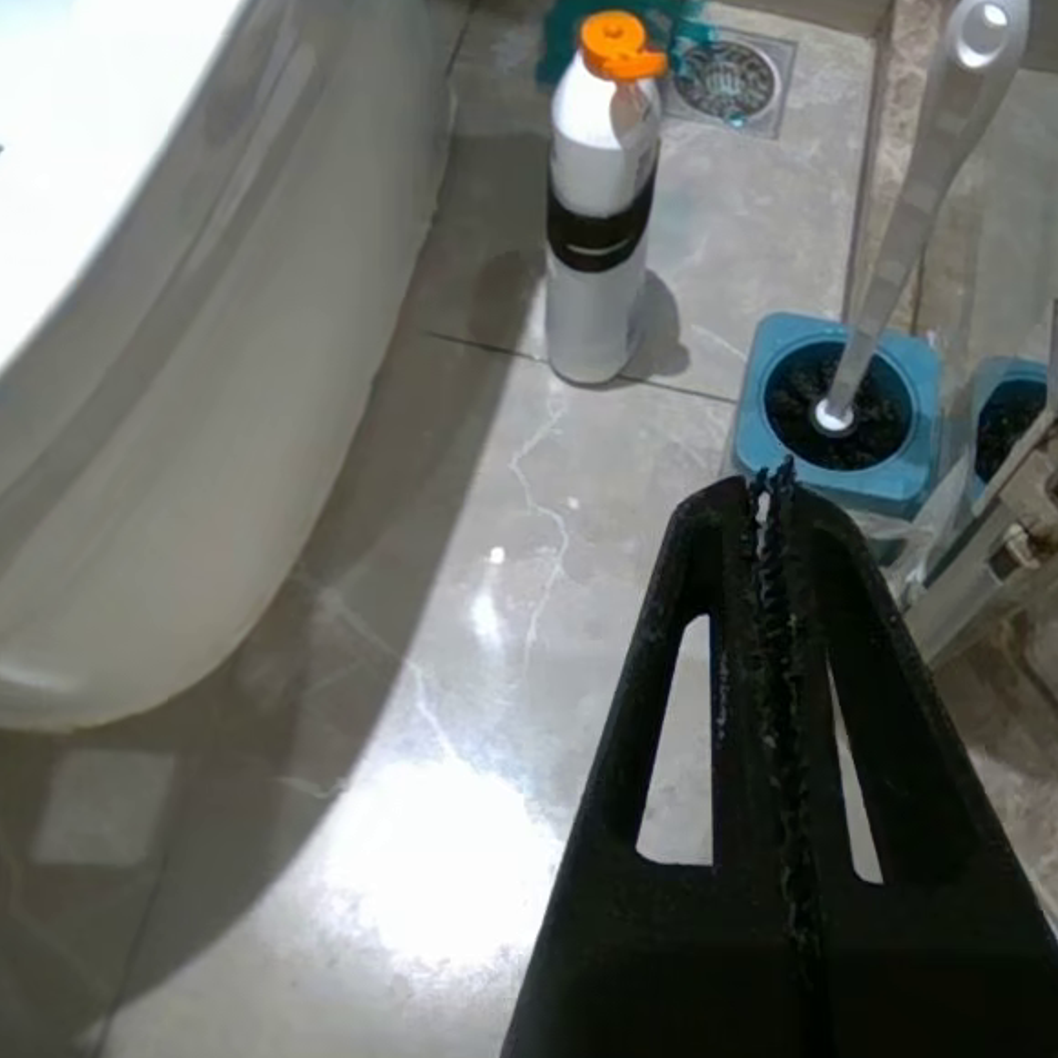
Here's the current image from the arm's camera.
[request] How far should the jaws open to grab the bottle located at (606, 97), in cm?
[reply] Approximately 5.8 centimeters.
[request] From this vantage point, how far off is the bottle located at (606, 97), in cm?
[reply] Depth: 59.8 centimeters.
